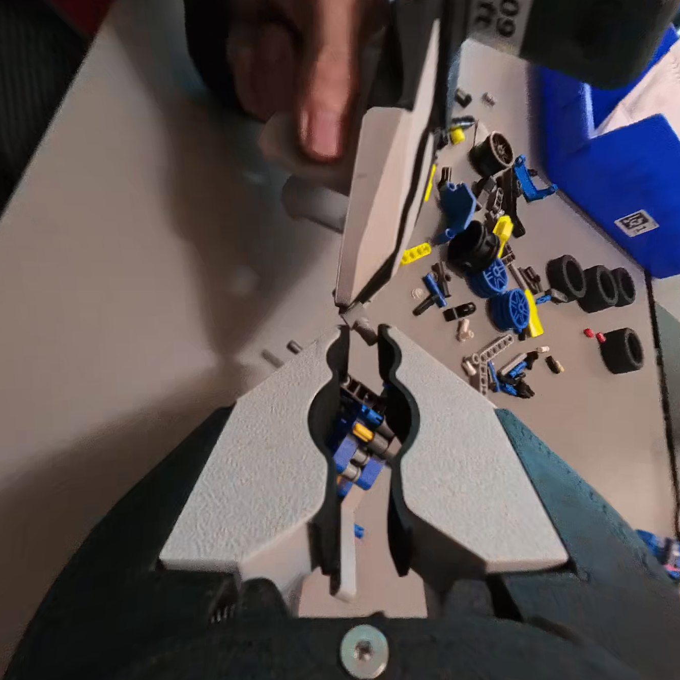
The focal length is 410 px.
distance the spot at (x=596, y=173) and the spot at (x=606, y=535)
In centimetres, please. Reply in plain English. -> 44cm or so.
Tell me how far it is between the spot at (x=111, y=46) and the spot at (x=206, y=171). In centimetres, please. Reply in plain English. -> 6cm or so.
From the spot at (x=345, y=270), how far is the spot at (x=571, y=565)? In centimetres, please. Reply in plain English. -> Estimated: 11cm.
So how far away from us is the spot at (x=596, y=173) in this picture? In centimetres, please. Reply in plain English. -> Its depth is about 40cm.
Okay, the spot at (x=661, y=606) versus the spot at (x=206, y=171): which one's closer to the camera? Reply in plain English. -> The spot at (x=661, y=606) is the nearer one.
